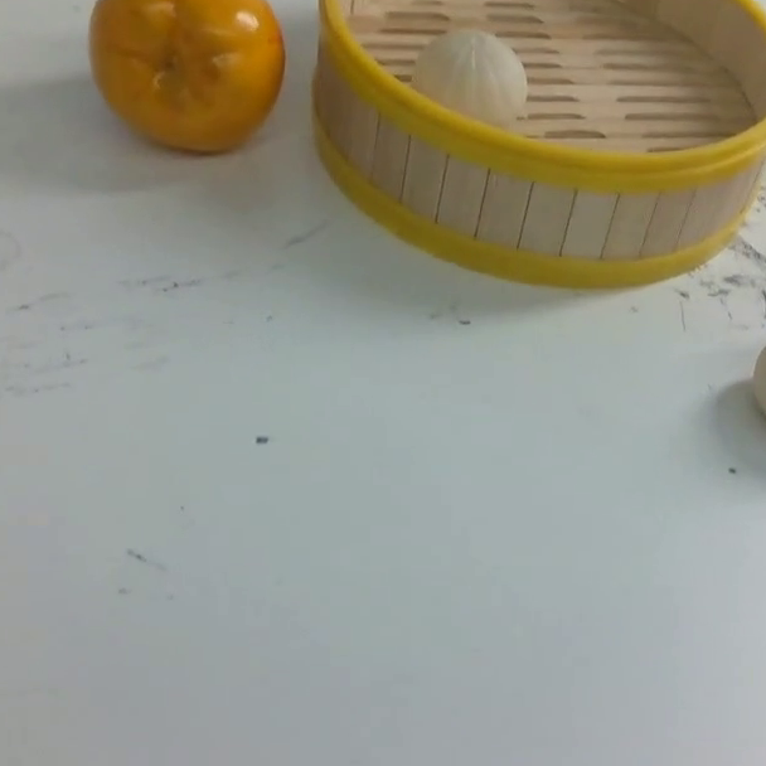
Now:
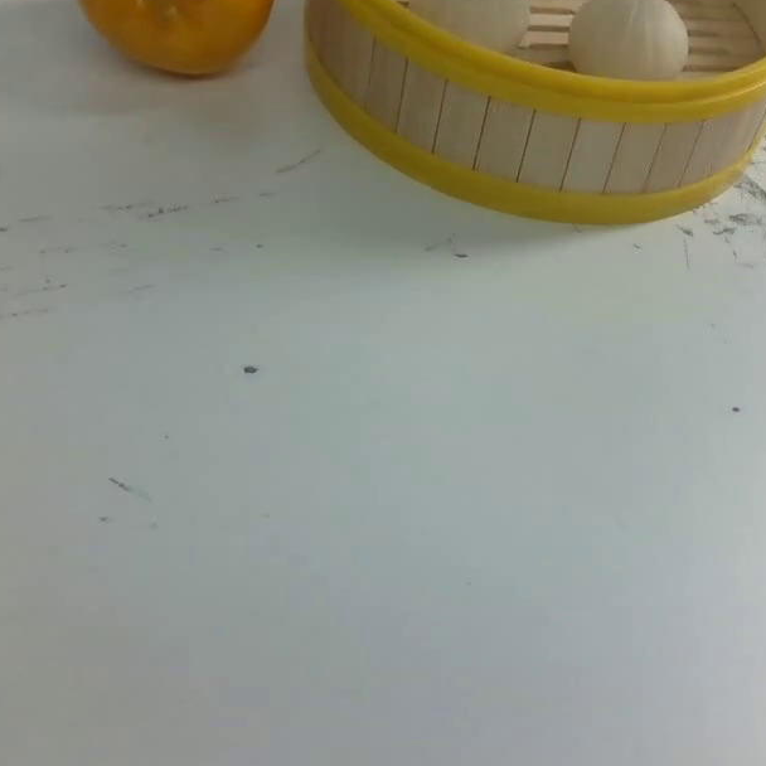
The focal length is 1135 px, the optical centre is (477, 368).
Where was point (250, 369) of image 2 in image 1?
[261, 439]
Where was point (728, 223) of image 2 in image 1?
[723, 285]
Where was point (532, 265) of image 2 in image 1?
[533, 330]
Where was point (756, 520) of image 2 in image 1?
[754, 580]
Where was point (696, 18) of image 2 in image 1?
[688, 85]
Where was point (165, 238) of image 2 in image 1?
[180, 312]
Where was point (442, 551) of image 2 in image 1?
[449, 615]
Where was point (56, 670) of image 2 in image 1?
[78, 740]
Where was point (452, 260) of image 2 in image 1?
[456, 327]
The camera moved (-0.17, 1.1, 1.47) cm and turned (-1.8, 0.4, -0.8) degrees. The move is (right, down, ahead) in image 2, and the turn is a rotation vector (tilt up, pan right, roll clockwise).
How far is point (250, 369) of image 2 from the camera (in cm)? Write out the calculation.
Match in image 1: (261, 439)
Lens distortion: small
With the camera's turn undone = (261, 439) rotated by (1.8, -0.4, 0.8) degrees = (252, 400)
Parallax in y = 400 - 369 = 31 px
Pixels from centre = 400 - 368 = 32 px
Depth = (focal length * move down - pixels from centre * move ahead) / parallax = (1135 * 1.1 - 32 * 1.47) / 31 = (1248.5 - 47.04) / 31 = 1201.46 / 31 = 38.8 cm
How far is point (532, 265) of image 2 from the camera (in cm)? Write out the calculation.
Match in image 1: (533, 330)
Lens distortion: small
With the camera's turn undone = (533, 330) rotated by (1.8, -0.4, 0.8) degrees = (526, 295)
Parallax in y = 295 - 265 = 30 px
Pixels from centre = 295 - 368 = -73 px
Depth = (focal length * move down - pixels from centre * move ahead) / parallax = (1135 * 1.1 - (-73) * 1.47) / 30 = (1248.5 - (-107.31)) / 30 = 1355.81 / 30 = 45.2 cm
